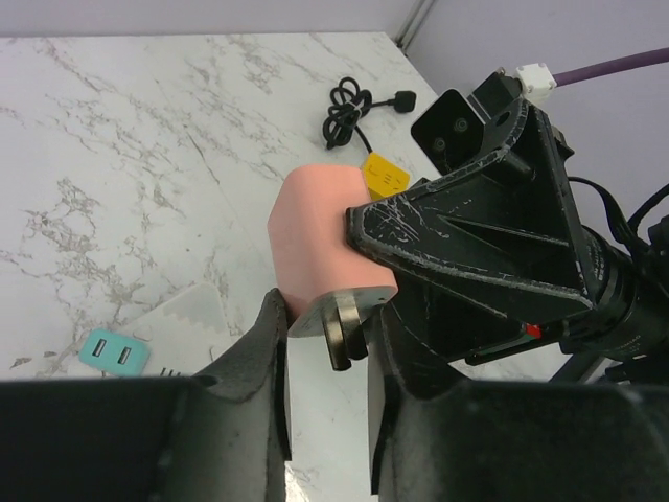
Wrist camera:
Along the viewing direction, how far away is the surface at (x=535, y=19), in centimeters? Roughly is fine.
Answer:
71
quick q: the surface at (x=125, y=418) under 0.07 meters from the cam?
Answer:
Yep.
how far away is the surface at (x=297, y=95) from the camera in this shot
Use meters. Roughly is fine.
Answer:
0.65
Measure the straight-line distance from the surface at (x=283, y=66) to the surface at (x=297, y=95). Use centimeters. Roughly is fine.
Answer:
7
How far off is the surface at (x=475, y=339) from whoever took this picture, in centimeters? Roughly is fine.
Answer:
17
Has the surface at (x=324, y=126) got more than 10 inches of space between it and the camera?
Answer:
Yep.
